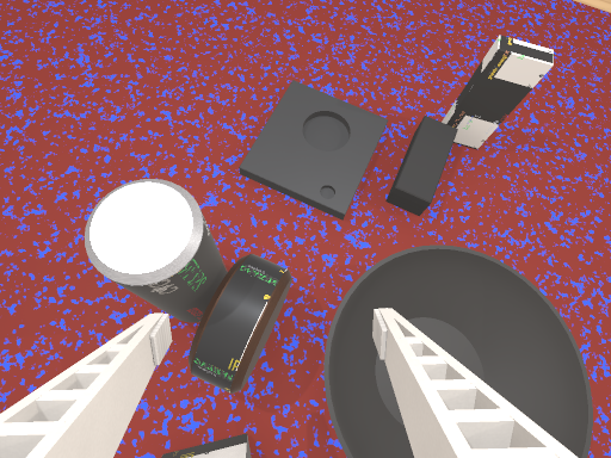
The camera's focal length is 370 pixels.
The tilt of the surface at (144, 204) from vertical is 90°.
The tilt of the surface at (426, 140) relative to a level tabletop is 0°.
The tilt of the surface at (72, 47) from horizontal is 0°.
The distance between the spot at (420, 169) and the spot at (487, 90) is 8.0 cm.
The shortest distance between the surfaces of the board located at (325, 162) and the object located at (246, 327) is 7.7 cm.
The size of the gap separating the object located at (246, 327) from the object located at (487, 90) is 20.7 cm.
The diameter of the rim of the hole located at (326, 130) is 4.5 cm.
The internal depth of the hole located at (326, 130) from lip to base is 0.8 cm.
